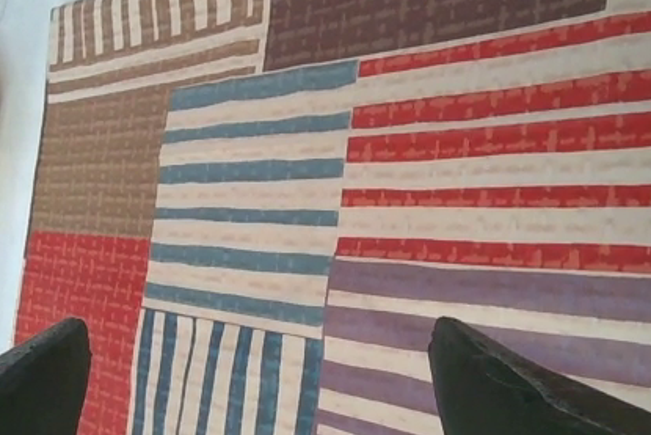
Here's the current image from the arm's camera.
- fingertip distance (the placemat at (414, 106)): 19 centimeters
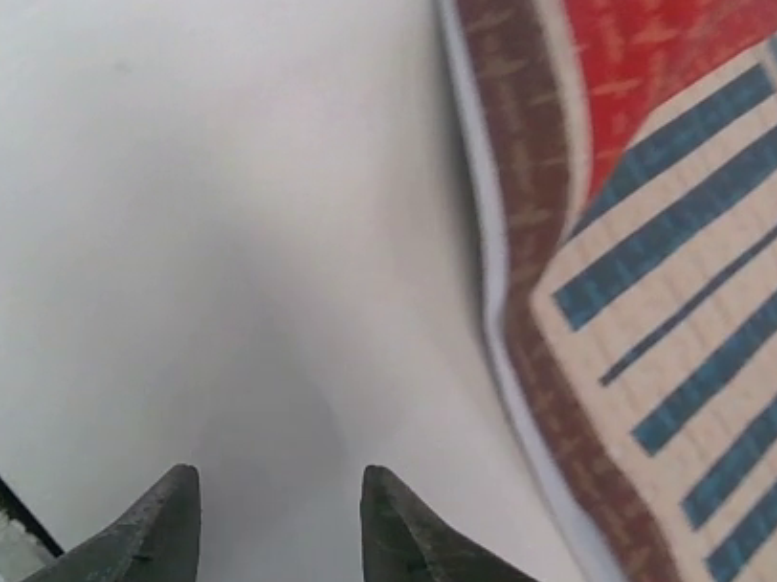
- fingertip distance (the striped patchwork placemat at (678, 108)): 17 centimeters
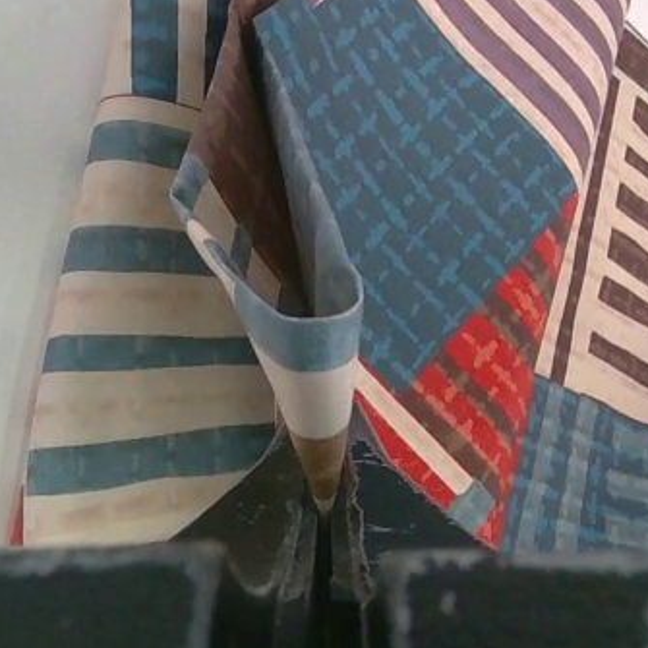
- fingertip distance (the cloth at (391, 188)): 9 centimeters
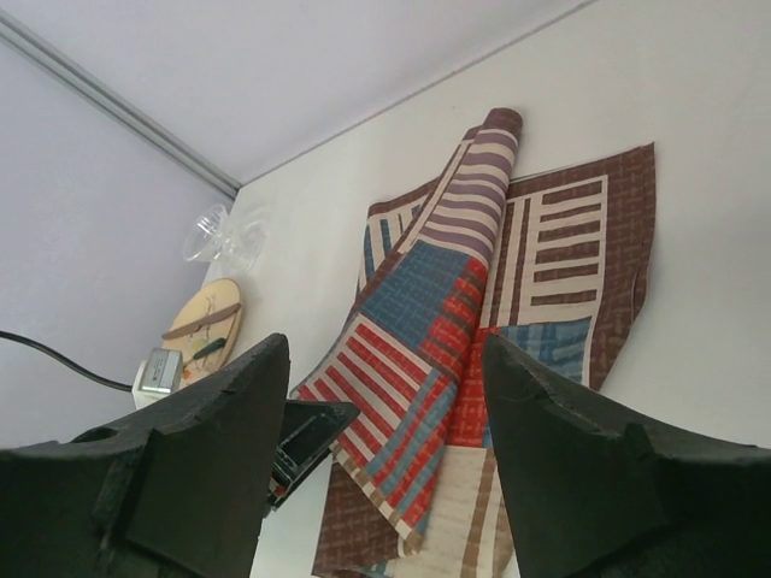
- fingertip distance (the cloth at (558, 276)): 29 centimeters
